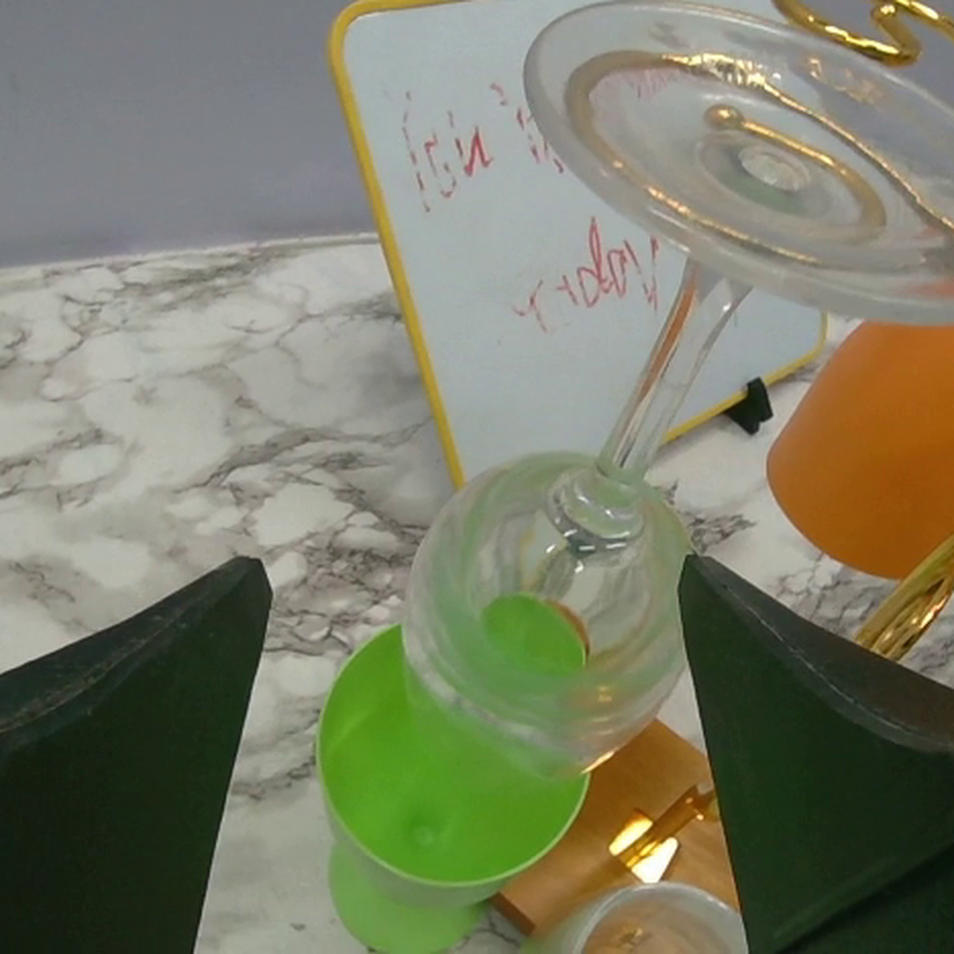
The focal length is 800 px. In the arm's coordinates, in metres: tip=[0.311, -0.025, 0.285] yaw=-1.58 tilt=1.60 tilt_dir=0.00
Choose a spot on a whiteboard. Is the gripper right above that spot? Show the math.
Whiteboard: pixel (533, 292)
Spot straight below the gripper: (397, 915)
Error right in the image ~ 0.042 m
Error up in the image ~ 0.289 m
Image right, in the arm's axes = (cos(yaw), sin(yaw)) = (cos(-1.58), sin(-1.58)) = (-0.009, -1.000)
Image up, in the arm's axes = (-sin(yaw), cos(yaw)) = (1.000, -0.009)
Move = error right * image right + error up * image up = 0.042 * (-0.009, -1.000) + 0.289 * (1.000, -0.009) = (0.289, -0.045) m
Goal = tip + move = (0.311, -0.025) + (0.289, -0.045) = (0.600, -0.070) m
Distance to move = sqrt(0.289**2 + (-0.045)**2) = 0.292 m
Lined up (within 0.02 m)? 0.292 >= 0.02, so no
